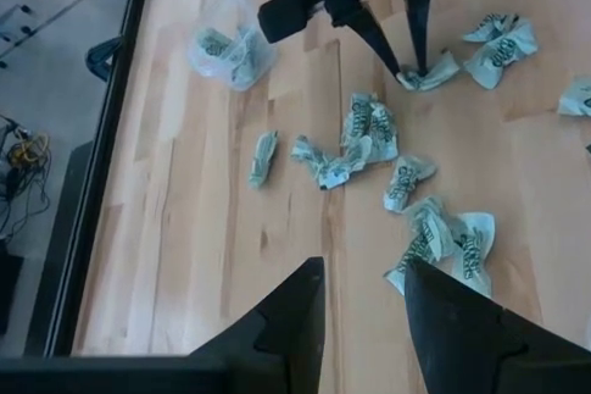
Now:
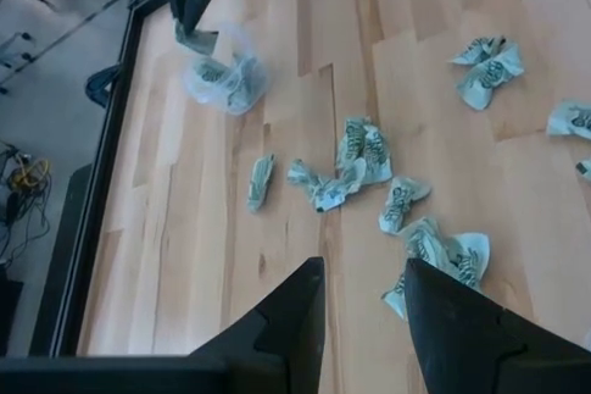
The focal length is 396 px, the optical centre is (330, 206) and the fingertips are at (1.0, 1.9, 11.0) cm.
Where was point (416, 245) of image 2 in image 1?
[421, 224]
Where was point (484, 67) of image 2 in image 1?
[495, 45]
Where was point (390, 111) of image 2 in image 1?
[398, 88]
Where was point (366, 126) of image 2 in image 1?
[372, 103]
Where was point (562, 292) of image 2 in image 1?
[566, 272]
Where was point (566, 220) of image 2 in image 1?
[573, 201]
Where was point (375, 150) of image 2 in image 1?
[382, 128]
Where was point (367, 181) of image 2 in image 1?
[372, 159]
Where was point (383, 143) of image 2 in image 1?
[389, 121]
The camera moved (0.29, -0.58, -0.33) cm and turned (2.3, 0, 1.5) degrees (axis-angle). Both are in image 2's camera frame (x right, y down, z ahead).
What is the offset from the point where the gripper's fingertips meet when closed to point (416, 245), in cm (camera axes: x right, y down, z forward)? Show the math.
In image 1: (421, 224)
Lens distortion: small
With the camera's turn undone = (421, 224) rotated by (-2.3, 0, -1.5) degrees = (422, 238)
Shift in y = 238 − 245 = -7 px, too small to triangulate
Depth ≈ 28.6 cm
Right of the camera = (x − centre x) × depth / focal length = (416 − 330) × 28.6 / 396 = 6.2 cm
Down from the camera = (y − centre y) × depth / focal length = (245 − 206) × 28.6 / 396 = 2.8 cm
From the fingertips = (right, down, depth) − fingertips = (6.2, 2.8, 28.6) − (1.0, 1.9, 11.0) = (5.2, 0.9, 17.6) cm
Between the fingers? no
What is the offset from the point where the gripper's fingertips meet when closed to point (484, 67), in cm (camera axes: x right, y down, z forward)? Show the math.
In image 1: (495, 45)
Lens distortion: small
With the camera's turn undone = (495, 45) rotated by (-2.3, 0, -1.5) degrees = (488, 59)
Shift in y = 59 − 67 = -8 px, too small to triangulate
Depth ≈ 30.3 cm
Right of the camera = (x − centre x) × depth / focal length = (484 − 330) × 30.3 / 396 = 11.8 cm
Down from the camera = (y − centre y) × depth / focal length = (67 − 206) × 30.3 / 396 = -10.6 cm
From the fingertips = (right, down, depth) − fingertips = (11.8, -10.6, 30.3) − (1.0, 1.9, 11.0) = (10.8, -12.5, 19.3) cm
Between the fingers? no
